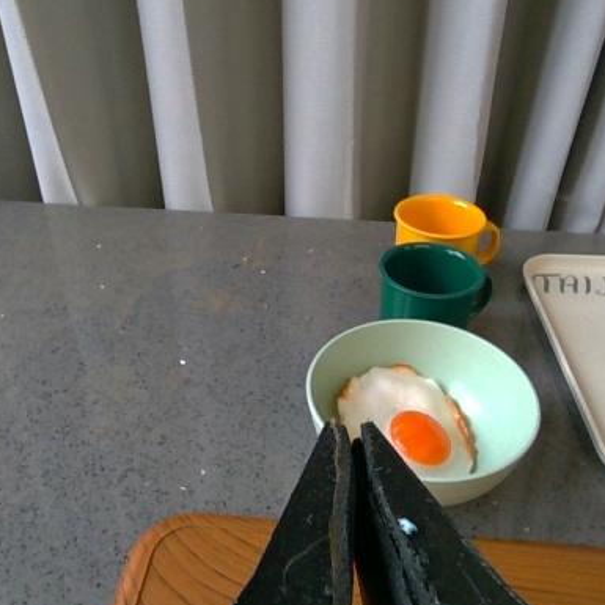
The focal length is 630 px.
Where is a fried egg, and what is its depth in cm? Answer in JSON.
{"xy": [421, 420], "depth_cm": 36.5}
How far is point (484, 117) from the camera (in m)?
0.55
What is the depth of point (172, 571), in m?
0.30
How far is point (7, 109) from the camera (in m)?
0.65
